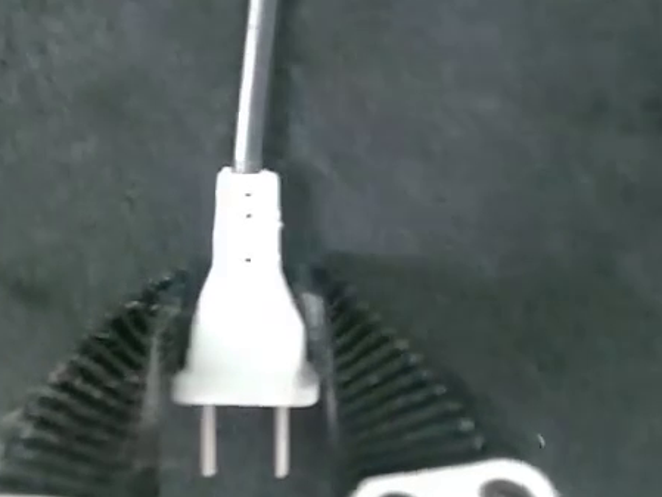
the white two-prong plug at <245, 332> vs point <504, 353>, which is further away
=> point <504, 353>
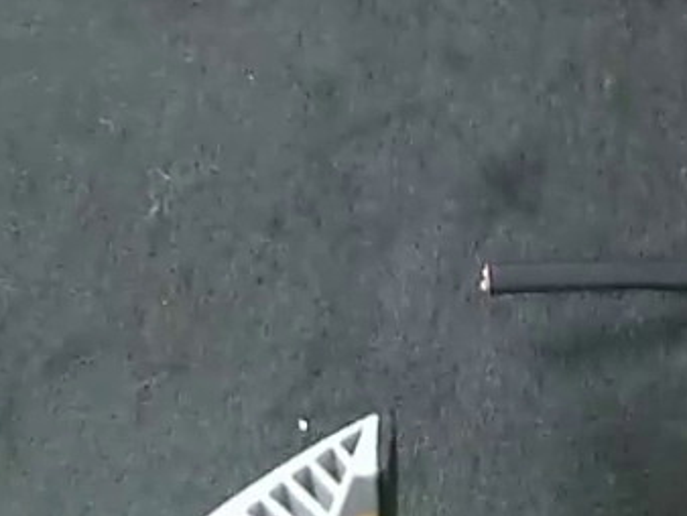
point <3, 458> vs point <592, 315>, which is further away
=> point <3, 458>
